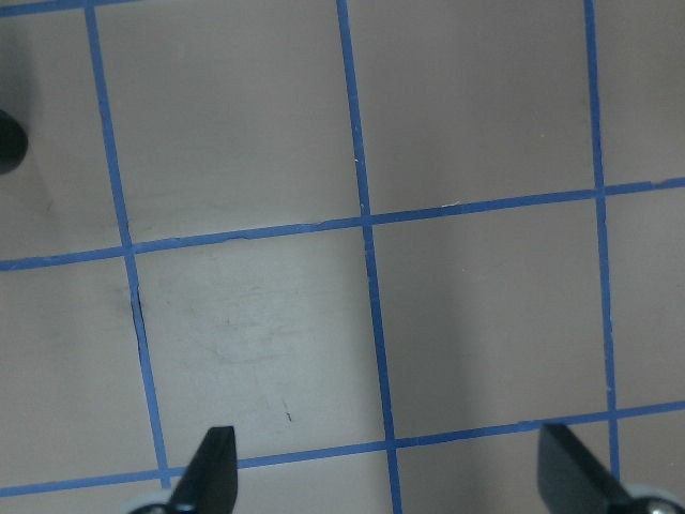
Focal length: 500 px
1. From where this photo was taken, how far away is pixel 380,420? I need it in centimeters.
around 52.4 centimeters
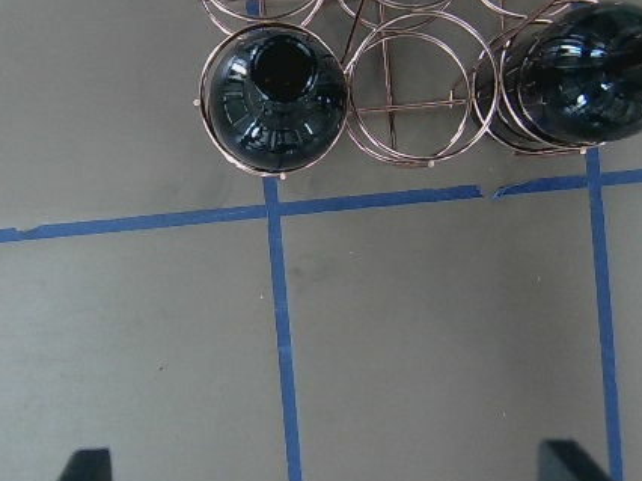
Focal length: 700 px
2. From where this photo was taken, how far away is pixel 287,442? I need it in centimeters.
around 52.9 centimeters
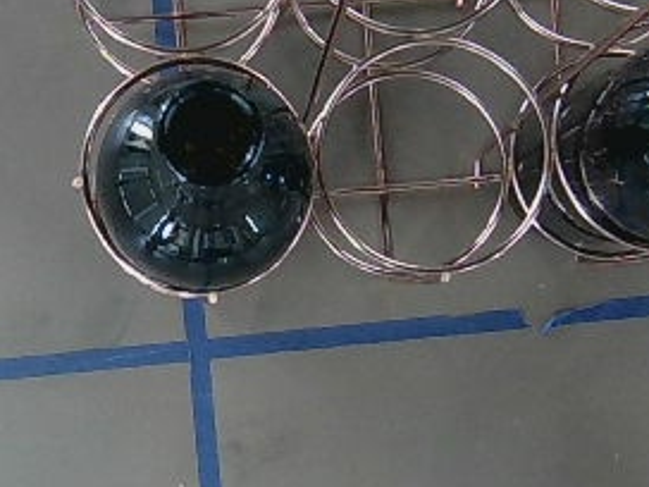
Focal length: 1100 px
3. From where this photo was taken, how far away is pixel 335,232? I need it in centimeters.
around 52.4 centimeters
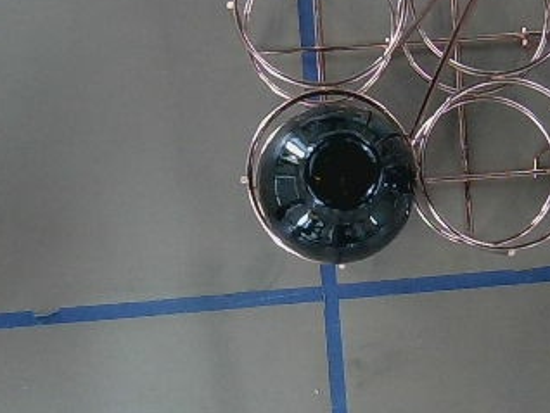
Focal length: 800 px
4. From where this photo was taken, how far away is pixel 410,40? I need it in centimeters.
around 51.5 centimeters
